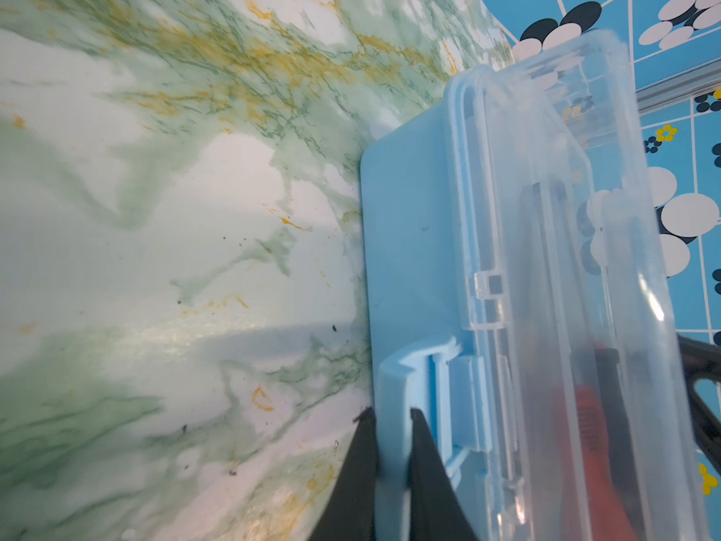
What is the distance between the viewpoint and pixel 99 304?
10.2 centimetres

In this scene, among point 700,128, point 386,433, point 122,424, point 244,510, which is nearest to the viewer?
point 386,433

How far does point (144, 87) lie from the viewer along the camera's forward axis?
11.2 cm

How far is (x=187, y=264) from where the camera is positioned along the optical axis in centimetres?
11.8

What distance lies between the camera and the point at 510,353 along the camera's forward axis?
11.3cm

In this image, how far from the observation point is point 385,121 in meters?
0.199

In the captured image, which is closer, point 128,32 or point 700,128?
point 128,32

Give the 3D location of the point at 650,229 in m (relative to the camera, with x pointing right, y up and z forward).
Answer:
(0.097, 0.013, 0.091)

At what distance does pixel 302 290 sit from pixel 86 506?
0.088m

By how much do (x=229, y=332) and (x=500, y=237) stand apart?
0.113m

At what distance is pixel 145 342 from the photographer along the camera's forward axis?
10.8 cm

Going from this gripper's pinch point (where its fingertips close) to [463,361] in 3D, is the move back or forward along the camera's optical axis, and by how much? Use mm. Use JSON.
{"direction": "forward", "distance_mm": 20}

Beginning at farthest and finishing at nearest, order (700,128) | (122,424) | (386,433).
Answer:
(700,128) > (122,424) > (386,433)

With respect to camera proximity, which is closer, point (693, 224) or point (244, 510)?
point (244, 510)

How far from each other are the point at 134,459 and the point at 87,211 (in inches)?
2.86

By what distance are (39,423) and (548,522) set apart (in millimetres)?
158

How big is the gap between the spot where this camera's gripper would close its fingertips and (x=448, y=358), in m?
0.034

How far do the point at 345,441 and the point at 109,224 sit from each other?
13.0cm

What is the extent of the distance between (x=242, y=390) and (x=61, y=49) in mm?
119

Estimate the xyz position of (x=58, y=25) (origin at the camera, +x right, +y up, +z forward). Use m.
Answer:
(-0.092, 0.070, 0.099)

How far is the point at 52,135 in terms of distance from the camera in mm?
97

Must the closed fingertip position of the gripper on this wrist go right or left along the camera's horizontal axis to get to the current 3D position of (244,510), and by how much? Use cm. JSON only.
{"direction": "left", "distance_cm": 5.2}

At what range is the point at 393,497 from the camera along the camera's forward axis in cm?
7.8

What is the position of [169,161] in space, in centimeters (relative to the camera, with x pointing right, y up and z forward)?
(-6.9, 3.8, 11.6)

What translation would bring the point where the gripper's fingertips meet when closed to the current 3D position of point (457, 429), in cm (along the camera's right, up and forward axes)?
(2.8, -1.1, 1.8)

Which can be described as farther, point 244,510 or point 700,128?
point 700,128

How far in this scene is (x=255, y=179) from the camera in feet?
0.449
